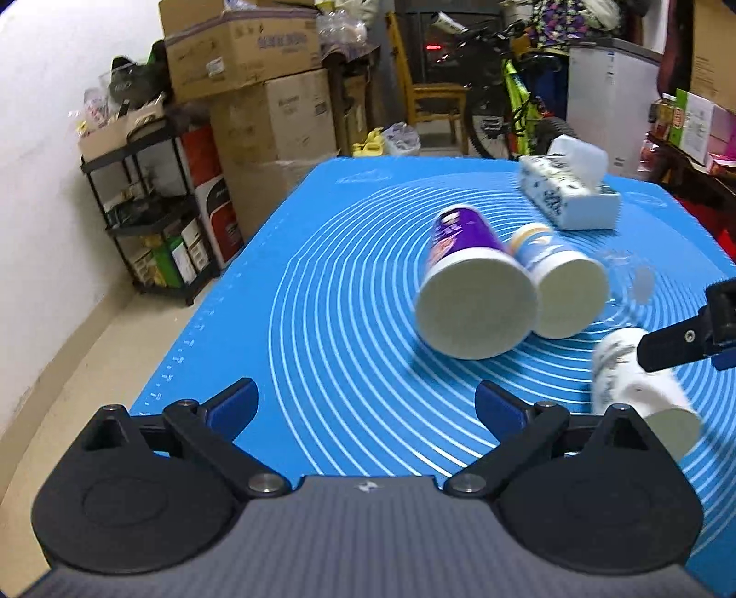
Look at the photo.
From this vantage point, how far off is point (296, 124)?
Answer: 37.2 inches.
depth check: point (584, 112) beyond point (279, 491)? Return a boolean.
Answer: True
Is point (251, 472) out past 1.9 inches from the camera? Return a boolean.
Answer: True
What is the depth value of point (221, 116)?
Answer: 33.6 inches.
Can you tell how far point (380, 126) is from the camera?
Answer: 73.8 inches.
Range to point (619, 271)?
Answer: 11.2 inches.
What's the 3D distance point (584, 112) to point (380, 126)?
Answer: 46.3 inches.
What is the true 3D distance from point (296, 124) to point (619, 271)?
Answer: 37.9 inches.
